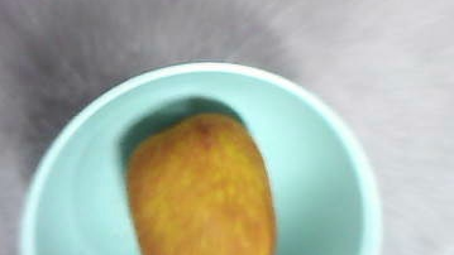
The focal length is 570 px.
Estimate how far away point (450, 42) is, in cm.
26.0
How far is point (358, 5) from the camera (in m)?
0.249
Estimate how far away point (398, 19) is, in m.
0.254
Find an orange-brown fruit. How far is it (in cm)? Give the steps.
Pixel: (201, 206)
Endpoints: (135, 226), (270, 188)
Size in pixels = √((270 - 135)² + (226 - 188)²) = 140 px
Physical size ≈ 5.2 cm
Depth = focal length · physical size / size in pixels = 570 · 5.2 / 140 = 21.2 cm
